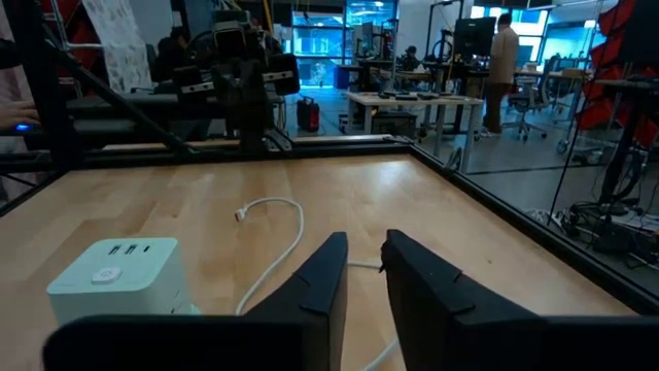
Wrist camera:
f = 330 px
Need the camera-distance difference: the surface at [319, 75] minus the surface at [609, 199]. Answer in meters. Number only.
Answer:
2.74
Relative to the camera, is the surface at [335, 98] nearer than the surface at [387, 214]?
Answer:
no
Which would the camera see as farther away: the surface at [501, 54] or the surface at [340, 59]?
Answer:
surface at [340, 59]
